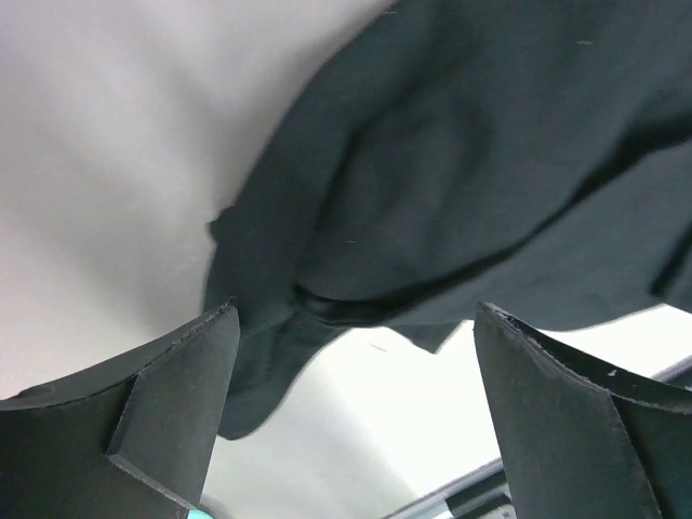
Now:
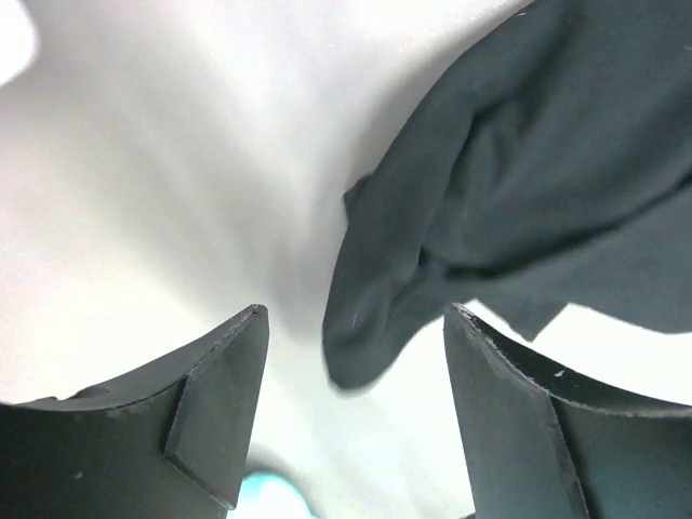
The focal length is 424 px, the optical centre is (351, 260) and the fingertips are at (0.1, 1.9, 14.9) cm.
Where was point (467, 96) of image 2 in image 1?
[337, 113]
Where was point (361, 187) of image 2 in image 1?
[223, 218]
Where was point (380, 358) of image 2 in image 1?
[263, 401]
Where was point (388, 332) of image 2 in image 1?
[272, 374]
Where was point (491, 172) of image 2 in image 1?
[375, 198]
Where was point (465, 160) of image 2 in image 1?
[341, 189]
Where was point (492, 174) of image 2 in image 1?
[377, 201]
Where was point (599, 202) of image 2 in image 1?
[499, 226]
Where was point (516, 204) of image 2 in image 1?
[409, 232]
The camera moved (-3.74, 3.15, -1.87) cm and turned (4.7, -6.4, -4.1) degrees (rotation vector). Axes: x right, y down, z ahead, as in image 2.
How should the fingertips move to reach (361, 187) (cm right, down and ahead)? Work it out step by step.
In image 1: (223, 218)
Lens distortion: small
Corrected for the turn = (223, 218) rotated by (-4.7, 6.4, 4.1) degrees = (276, 246)
Disparity in x = 276 - 361 = -85 px
Pixels from centre = 276 - 351 = -75 px
Depth = (focal length * move right - pixels from centre * move ahead) / disparity = (424 * (-3.74) - (-75) * (-1.87)) / (-85) = (-1585.76 - 140.25) / (-85) = -1726.01 / (-85) = 20.3 cm
Right of the camera = (x - centre x) * depth / focal length = (361 - 351) * 20.3 / 424 = 0.5 cm
Down from the camera = (y - centre y) * depth / focal length = (187 - 260) * 20.3 / 424 = -3.5 cm
Offset = (right, down, depth) - fingertips = (0.5, -3.5, 20.3) - (0.1, 1.9, 14.9) = (0.4, -5.4, 5.4) cm
Would closing now pinch that exact spot? no
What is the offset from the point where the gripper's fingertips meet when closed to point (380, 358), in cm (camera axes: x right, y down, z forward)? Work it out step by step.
In image 1: (263, 401)
Lens distortion: small
Corrected for the turn = (263, 401) rotated by (-4.7, 6.4, 4.1) degrees = (298, 433)
Disparity in x = 298 - 380 = -82 px
Pixels from centre = 298 - 351 = -53 px
Depth = (focal length * move right - pixels from centre * move ahead) / disparity = (424 * (-3.74) - (-53) * (-1.87)) / (-82) = (-1585.76 - 99.11) / (-82) = -1684.87 / (-82) = 20.5 cm
Right of the camera = (x - centre x) * depth / focal length = (380 - 351) * 20.5 / 424 = 1.4 cm
Down from the camera = (y - centre y) * depth / focal length = (358 - 260) * 20.5 / 424 = 4.7 cm
Offset = (right, down, depth) - fingertips = (1.4, 4.7, 20.5) - (0.1, 1.9, 14.9) = (1.3, 2.8, 5.6) cm
Would closing now pinch that exact spot? no
